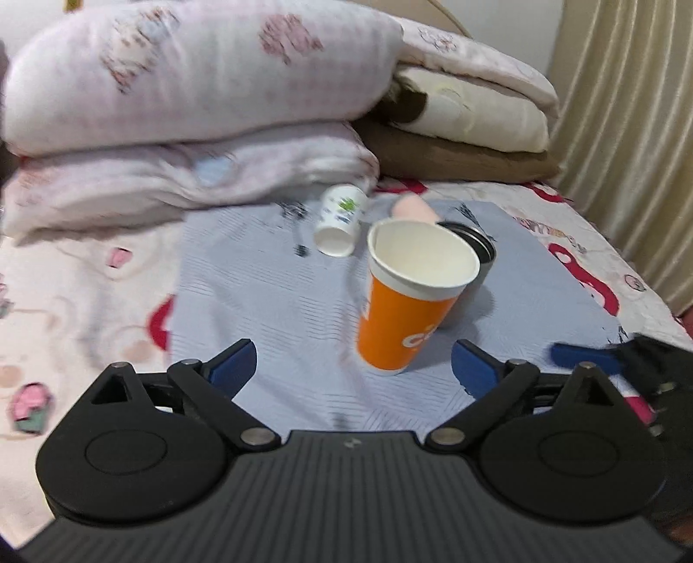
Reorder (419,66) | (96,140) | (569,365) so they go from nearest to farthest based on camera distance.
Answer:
(569,365)
(96,140)
(419,66)

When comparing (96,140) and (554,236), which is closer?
(96,140)

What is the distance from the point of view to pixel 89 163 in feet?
1.033

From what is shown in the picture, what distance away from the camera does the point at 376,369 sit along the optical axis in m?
0.294

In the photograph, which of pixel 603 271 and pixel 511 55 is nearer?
pixel 603 271

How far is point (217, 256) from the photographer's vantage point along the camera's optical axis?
15.20 inches

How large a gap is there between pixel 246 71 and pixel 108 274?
1.045ft

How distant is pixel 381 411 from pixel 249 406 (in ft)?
0.376

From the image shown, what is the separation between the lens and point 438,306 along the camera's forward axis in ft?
0.748

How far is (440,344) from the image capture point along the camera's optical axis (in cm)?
33.7

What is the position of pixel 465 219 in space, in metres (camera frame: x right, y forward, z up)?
(0.211, 0.564, 0.090)

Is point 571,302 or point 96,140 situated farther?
point 571,302

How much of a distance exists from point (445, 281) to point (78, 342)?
1.159ft

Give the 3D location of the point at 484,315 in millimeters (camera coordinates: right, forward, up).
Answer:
(170, 382, -59)

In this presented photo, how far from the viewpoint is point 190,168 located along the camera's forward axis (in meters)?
0.408

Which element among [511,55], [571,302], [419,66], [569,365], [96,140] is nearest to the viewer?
[569,365]

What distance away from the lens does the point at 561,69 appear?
0.973 metres

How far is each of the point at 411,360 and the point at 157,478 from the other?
271mm

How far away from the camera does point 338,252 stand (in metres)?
0.415

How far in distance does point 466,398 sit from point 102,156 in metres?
0.537

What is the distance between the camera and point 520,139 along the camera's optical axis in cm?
69.1

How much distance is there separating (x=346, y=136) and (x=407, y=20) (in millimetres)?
350

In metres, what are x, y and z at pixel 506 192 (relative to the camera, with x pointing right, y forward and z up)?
(0.397, 0.743, 0.194)
